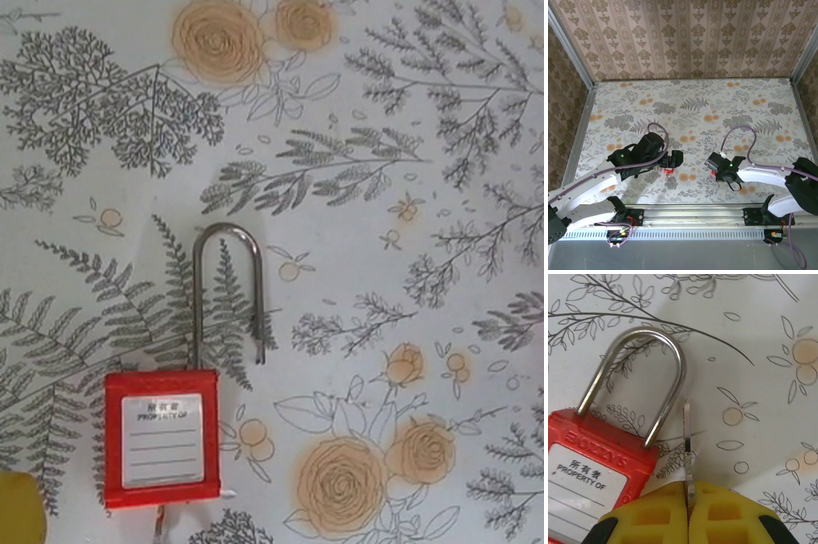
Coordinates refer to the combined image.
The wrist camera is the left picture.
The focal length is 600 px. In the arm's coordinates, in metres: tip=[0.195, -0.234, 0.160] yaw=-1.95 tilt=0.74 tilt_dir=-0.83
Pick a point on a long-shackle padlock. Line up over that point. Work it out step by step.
Long-shackle padlock: pixel (161, 436)
Where the gripper would land: (205, 447)
Gap right in the picture ~ -0.015 m
Gap up in the picture ~ 0.004 m
Picture right, in the arm's axes = (cos(yaw), sin(yaw)) = (cos(-1.95), sin(-1.95)) = (-0.370, -0.929)
Picture up, in the arm's axes = (-sin(yaw), cos(yaw)) = (0.929, -0.370)
Move = gap right * picture right + gap up * picture up = -0.015 * (-0.370, -0.929) + 0.004 * (0.929, -0.370) = (0.009, 0.012) m
Goal = tip + move = (0.195, -0.234) + (0.009, 0.012) = (0.204, -0.222) m
Distance to move = sqrt(0.009**2 + 0.012**2) = 0.015 m
Already lined up (within 0.02 m)? 0.015 < 0.02, so yes
